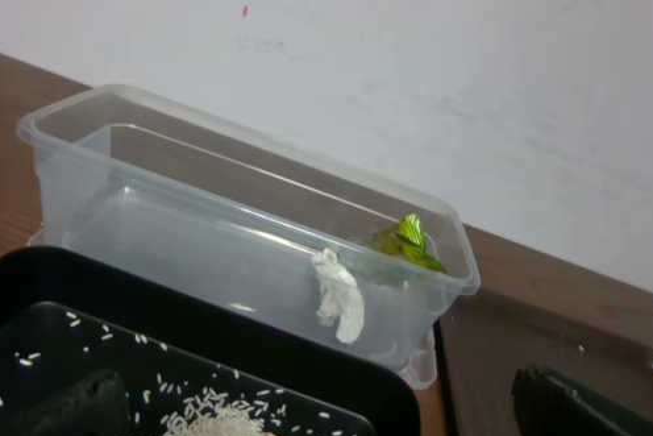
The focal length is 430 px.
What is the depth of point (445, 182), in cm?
59.0
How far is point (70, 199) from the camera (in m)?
0.28
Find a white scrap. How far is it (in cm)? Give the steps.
Position in the image: (342, 302)
Opposite edges: (321, 298), (359, 294)
Span in the image = √((359 - 321)² + (298 - 294)²) = 38 px
Actual span ≈ 2.6 cm
Depth = focal length × actual span / span in the image = 430 × 2.6 / 38 = 29.4 cm
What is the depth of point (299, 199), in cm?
39.3
